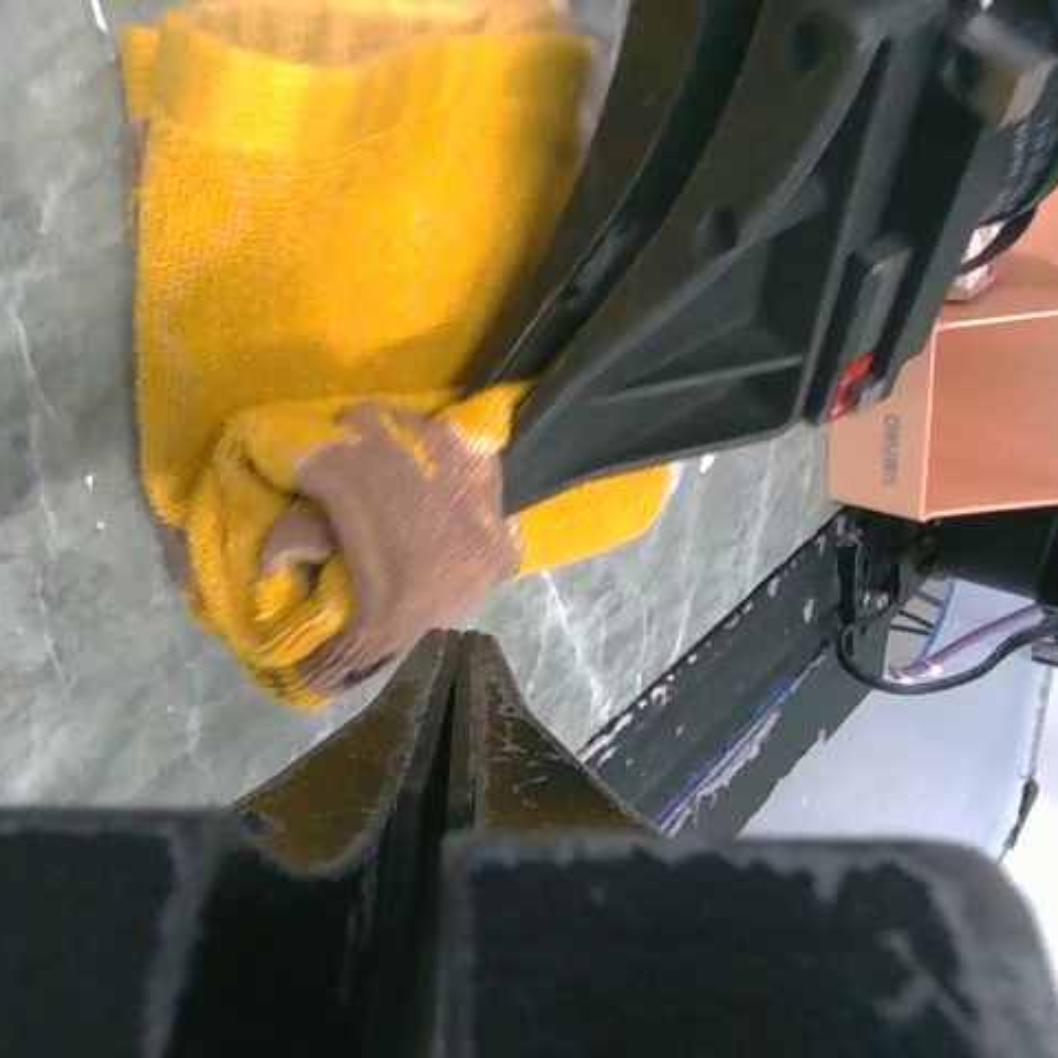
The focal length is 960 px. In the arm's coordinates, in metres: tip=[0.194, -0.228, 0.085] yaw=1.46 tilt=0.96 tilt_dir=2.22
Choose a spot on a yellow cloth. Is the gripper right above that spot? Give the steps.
Yellow cloth: at (362, 122)
Spot straight below the gripper: (350, 601)
Gap right in the picture ≈ 0.026 m
Gap up in the picture ≈ 0.083 m
Picture right, in the arm's axes = (cos(yaw), sin(yaw)) = (cos(1.46), sin(1.46)) = (0.111, 0.994)
Picture up, in the arm's axes = (-sin(yaw), cos(yaw)) = (-0.994, 0.111)
Move = gap right × picture right + gap up × picture up = 0.026 × (0.111, 0.994) + 0.083 × (-0.994, 0.111) = (-0.080, 0.035) m
Goal = tip + move = (0.194, -0.228) + (-0.080, 0.035) = (0.114, -0.193) m
Distance to move = √((-0.080)² + 0.035²) = 0.087 m
Lined up (within 0.02 m)? 0.087 ≥ 0.02, so no
